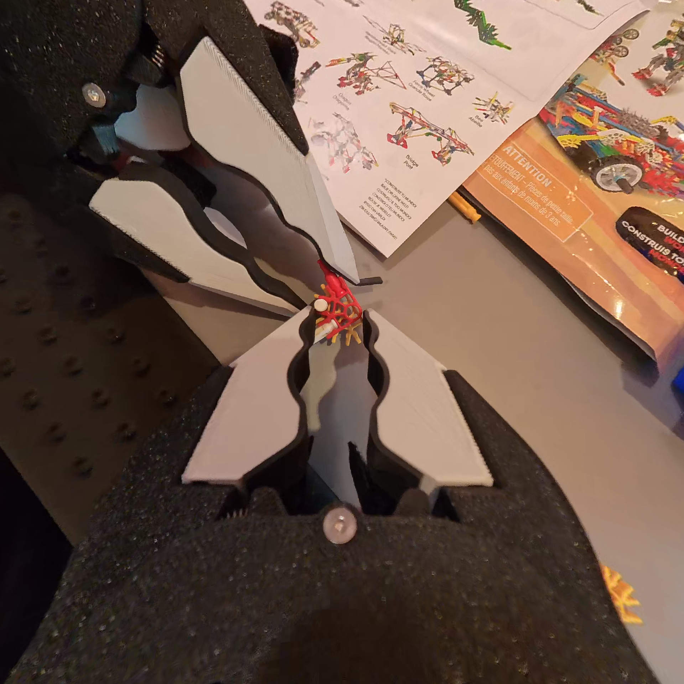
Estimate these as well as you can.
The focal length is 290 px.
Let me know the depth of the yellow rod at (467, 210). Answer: about 183 millimeters
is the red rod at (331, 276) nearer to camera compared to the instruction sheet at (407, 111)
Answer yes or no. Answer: yes
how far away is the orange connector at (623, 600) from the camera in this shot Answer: about 145 millimeters
